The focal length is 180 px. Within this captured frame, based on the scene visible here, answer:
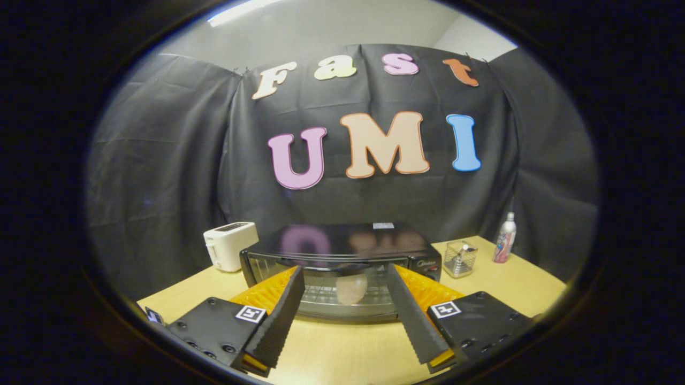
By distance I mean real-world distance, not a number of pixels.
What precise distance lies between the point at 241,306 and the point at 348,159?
0.683 m

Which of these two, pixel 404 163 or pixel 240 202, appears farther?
pixel 240 202

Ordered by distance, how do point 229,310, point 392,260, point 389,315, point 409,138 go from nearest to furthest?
1. point 229,310
2. point 392,260
3. point 389,315
4. point 409,138

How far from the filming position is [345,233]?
1.182 ft

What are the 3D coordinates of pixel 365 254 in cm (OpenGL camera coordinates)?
(2.8, -9.4, -25.0)

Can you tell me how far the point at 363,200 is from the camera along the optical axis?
28.12 inches

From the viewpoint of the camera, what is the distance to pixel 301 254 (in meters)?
0.257

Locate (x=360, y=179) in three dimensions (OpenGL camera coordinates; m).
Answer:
(0.054, 0.094, -0.702)

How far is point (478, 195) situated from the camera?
2.089ft

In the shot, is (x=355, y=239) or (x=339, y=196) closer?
(x=355, y=239)

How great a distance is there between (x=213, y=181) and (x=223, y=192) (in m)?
0.098

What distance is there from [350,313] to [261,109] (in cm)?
106.6

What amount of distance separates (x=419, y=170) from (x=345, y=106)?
450 millimetres

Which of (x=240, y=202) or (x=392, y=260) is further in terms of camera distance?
(x=240, y=202)

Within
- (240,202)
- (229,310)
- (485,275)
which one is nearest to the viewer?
(229,310)

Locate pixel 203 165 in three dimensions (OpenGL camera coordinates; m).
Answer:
(-0.783, 0.213, -0.694)

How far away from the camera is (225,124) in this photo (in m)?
0.771

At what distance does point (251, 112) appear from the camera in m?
0.766

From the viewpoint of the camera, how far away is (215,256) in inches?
17.25

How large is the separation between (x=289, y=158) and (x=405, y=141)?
515mm

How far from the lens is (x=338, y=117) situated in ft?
2.236

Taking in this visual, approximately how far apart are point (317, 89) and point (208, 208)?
916 millimetres

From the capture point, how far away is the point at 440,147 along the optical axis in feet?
2.097
